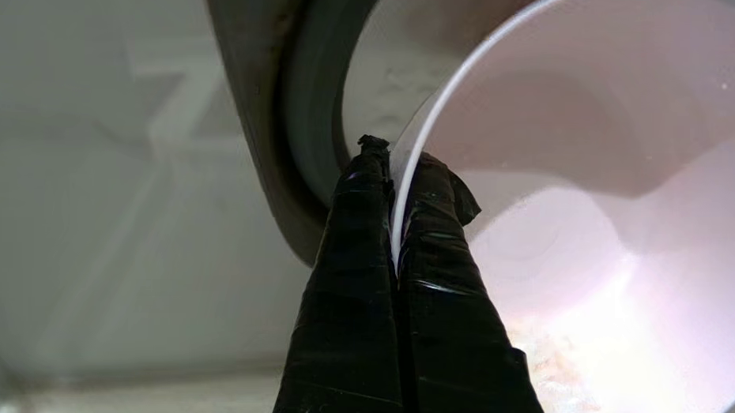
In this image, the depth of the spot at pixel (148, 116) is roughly 31.3 centimetres.
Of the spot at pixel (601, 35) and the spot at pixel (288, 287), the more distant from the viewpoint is the spot at pixel (288, 287).
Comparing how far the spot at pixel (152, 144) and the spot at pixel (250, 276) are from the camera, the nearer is the spot at pixel (152, 144).
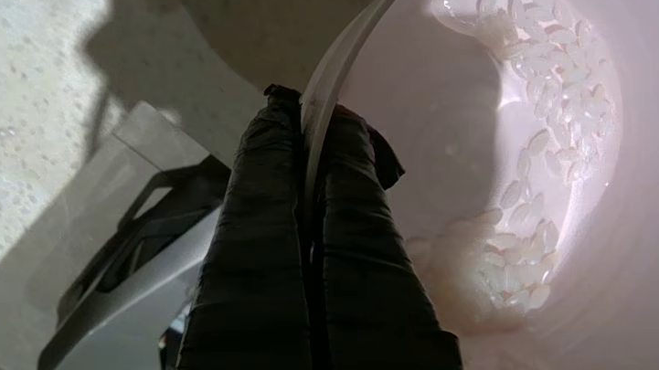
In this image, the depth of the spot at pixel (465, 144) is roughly 19.2 centimetres.
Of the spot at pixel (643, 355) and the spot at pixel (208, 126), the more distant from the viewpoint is the spot at pixel (208, 126).
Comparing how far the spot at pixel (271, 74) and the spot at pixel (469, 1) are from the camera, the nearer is the spot at pixel (469, 1).
